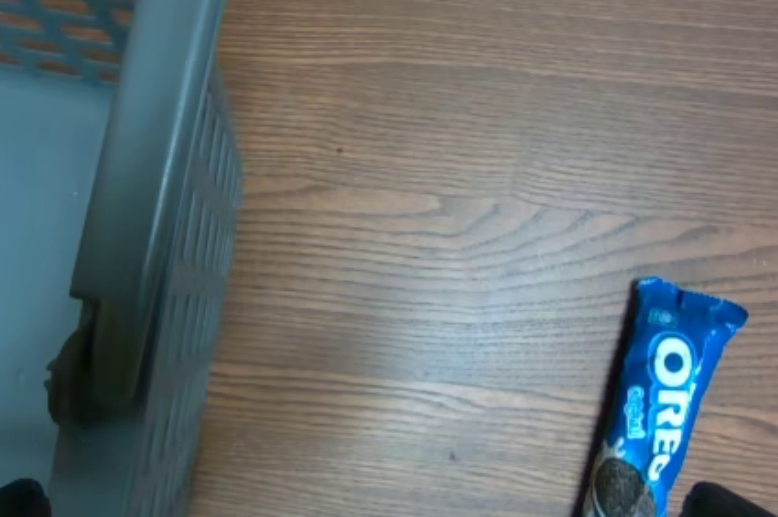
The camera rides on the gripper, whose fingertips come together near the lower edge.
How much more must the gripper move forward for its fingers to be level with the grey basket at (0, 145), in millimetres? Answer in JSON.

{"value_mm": 322}

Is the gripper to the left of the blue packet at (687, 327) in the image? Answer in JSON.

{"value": true}

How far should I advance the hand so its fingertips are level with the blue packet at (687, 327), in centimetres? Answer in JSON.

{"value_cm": 25.0}

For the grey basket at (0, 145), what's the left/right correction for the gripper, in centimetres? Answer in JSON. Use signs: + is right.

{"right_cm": -23.5}

